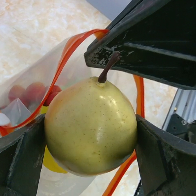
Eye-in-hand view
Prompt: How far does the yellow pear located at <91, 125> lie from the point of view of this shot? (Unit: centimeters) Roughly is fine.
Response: 10 centimetres

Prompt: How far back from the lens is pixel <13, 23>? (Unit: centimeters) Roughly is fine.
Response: 40 centimetres

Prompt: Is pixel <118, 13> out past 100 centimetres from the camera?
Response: no

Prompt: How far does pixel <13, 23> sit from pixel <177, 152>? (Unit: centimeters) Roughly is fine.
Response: 46 centimetres

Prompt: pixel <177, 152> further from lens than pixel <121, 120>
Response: no

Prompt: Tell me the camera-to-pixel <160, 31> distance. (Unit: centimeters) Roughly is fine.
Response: 9 centimetres

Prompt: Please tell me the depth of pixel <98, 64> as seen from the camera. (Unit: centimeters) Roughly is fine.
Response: 12 centimetres

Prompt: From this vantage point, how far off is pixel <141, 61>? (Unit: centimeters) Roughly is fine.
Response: 11 centimetres

